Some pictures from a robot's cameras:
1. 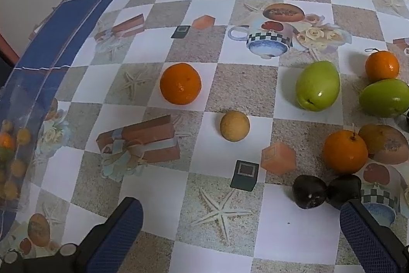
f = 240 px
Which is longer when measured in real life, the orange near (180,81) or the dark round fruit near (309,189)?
orange

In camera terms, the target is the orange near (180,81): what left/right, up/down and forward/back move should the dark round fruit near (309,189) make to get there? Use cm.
left 10.4 / up 8.7 / forward 4.4

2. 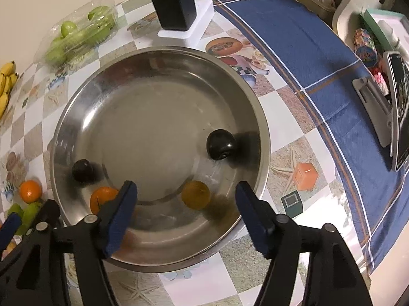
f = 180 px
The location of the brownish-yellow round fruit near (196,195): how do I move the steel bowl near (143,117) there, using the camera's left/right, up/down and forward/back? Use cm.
right 5.7 / down 7.2 / back 5.5

